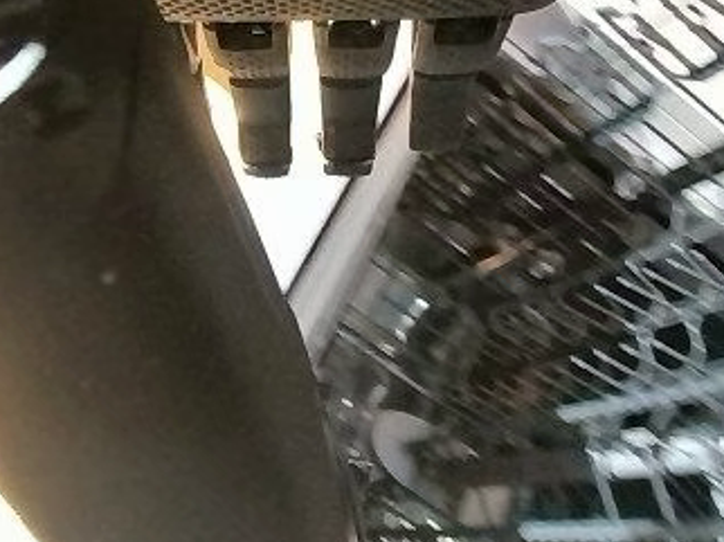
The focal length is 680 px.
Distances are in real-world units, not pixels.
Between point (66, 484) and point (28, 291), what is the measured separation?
0.02m

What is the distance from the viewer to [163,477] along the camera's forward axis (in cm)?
6.6

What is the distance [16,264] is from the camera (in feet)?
0.17

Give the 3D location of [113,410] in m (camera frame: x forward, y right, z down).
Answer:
(0.060, -0.023, 0.013)

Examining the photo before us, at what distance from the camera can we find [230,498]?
71mm

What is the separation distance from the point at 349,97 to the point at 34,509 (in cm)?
11.2

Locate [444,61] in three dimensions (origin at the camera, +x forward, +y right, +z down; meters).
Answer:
(0.131, 0.015, -0.039)

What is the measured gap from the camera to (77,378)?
0.188 feet

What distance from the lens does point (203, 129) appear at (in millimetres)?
61

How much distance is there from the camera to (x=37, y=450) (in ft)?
0.20

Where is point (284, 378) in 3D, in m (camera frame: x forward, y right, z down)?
(0.072, -0.008, 0.012)

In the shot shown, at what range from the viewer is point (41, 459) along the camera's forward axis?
0.201 feet

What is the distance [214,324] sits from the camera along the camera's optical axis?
0.06 m

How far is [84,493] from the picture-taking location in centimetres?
6.4

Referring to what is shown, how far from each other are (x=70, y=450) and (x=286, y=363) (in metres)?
0.02

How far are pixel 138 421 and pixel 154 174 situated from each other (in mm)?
23
